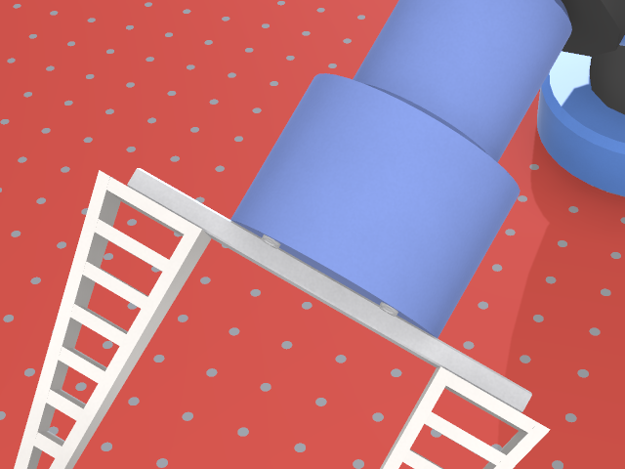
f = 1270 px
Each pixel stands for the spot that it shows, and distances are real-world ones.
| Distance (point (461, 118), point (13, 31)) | 0.53 m. |
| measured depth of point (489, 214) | 0.32 m. |
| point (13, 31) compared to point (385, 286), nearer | Point (385, 286). |
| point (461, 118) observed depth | 0.32 m. |
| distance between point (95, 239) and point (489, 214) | 0.10 m. |
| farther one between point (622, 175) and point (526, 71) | Point (622, 175). |
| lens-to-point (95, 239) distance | 0.34 m. |
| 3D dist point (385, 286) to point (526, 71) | 0.07 m. |
